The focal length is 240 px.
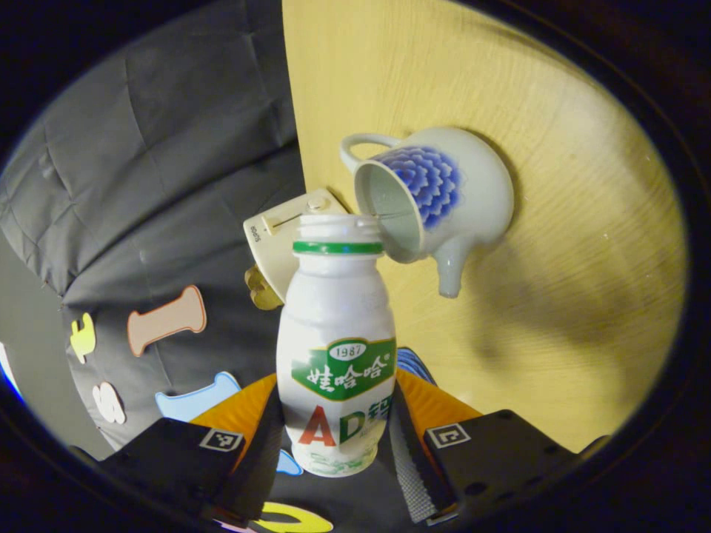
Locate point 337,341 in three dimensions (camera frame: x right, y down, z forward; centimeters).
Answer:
(-0.6, 2.9, 7.7)

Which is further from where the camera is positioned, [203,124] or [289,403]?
[203,124]

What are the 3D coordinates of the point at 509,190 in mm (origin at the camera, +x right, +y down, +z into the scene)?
(58, -31, 70)

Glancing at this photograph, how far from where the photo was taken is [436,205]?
66 mm

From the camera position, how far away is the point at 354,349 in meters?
0.078

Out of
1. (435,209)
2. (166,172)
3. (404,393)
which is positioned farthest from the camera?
(166,172)

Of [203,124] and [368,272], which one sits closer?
[368,272]

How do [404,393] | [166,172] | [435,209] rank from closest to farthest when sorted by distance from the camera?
[435,209]
[404,393]
[166,172]

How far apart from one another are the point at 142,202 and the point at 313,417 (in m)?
0.475

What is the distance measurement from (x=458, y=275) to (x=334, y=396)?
0.224ft

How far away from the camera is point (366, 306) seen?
84 mm

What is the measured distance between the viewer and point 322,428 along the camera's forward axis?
0.263ft

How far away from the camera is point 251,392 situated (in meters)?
0.092

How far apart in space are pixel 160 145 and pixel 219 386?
55.4 centimetres

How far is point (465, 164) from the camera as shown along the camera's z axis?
67mm

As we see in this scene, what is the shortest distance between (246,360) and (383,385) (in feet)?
1.150

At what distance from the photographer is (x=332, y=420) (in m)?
0.079

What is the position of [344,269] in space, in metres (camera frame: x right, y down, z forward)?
(-0.004, 0.001, 0.083)

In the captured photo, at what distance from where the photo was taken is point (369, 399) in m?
0.084

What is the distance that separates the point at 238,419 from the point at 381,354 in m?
0.069

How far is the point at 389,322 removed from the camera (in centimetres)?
9.1

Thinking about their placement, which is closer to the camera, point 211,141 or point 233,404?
point 233,404

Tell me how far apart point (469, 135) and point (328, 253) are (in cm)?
7.6
